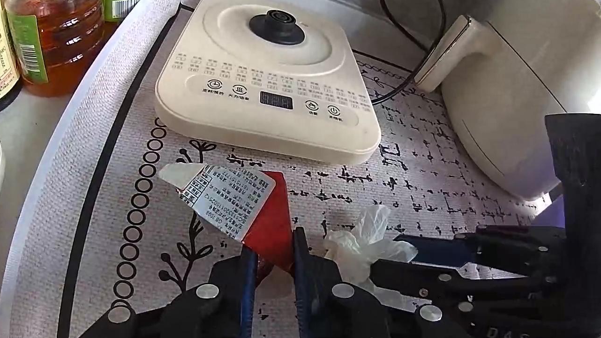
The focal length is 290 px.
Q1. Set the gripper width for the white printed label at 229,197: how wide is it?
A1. 1.1 in

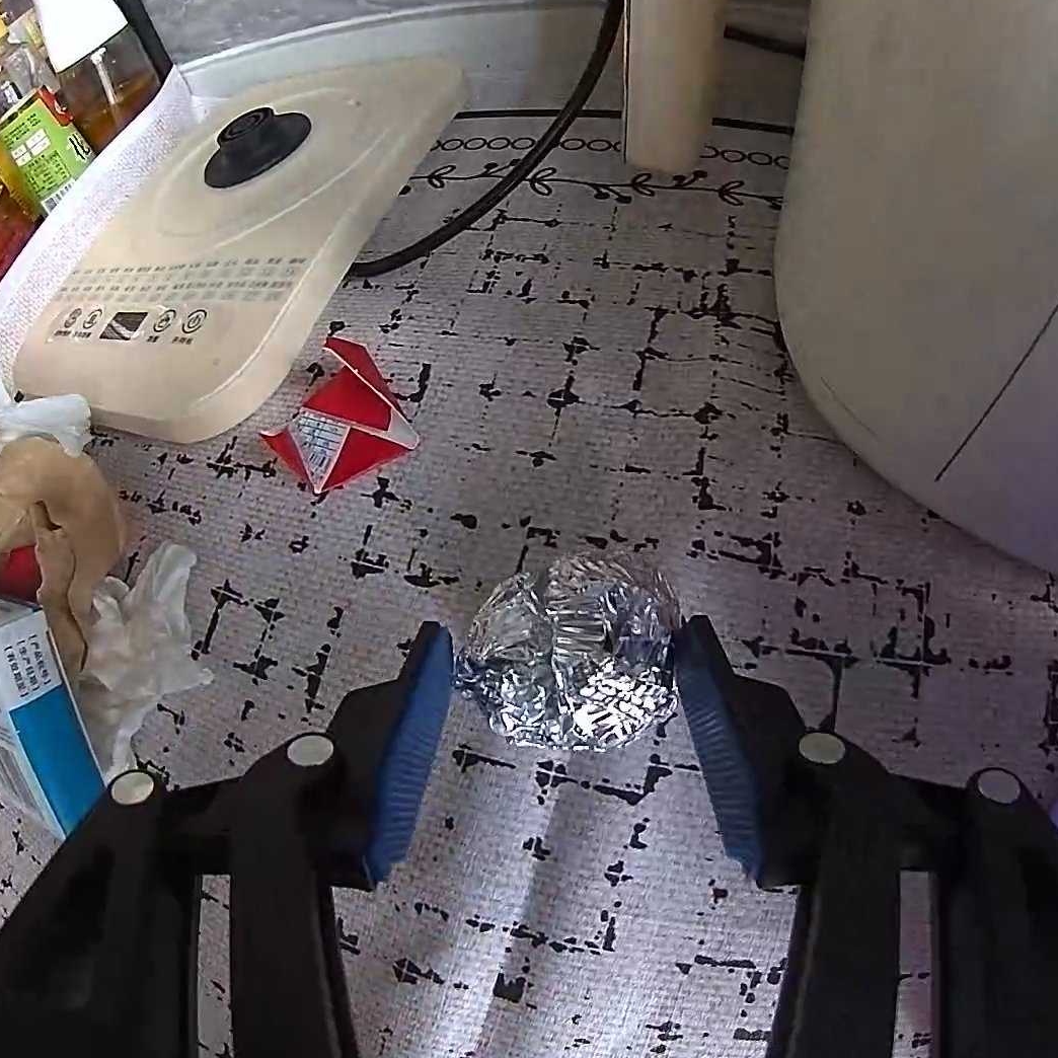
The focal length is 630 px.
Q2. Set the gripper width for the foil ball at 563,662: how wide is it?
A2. 1.6 in

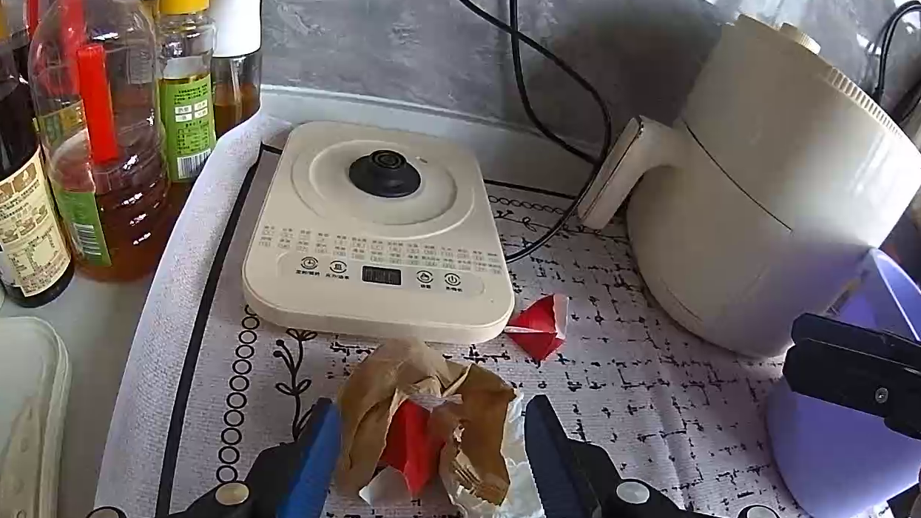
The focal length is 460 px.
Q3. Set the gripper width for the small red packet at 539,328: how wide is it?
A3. 1.4 in

